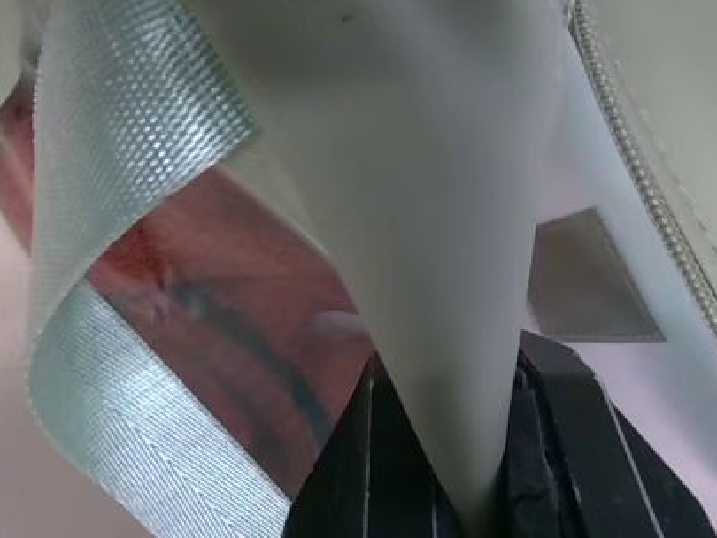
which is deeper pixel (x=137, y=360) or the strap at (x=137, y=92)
Pixel (x=137, y=360) is more distant.
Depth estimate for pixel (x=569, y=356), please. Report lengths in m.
Its depth is about 0.073 m.
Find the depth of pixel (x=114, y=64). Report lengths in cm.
Roughly 6.9 cm from the viewpoint.
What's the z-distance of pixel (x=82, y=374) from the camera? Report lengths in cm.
That's 10.3 cm.
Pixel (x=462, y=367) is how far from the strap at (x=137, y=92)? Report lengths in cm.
About 4.0 cm.
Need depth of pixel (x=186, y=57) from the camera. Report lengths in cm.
The camera is 6.7 cm from pixel (x=186, y=57).
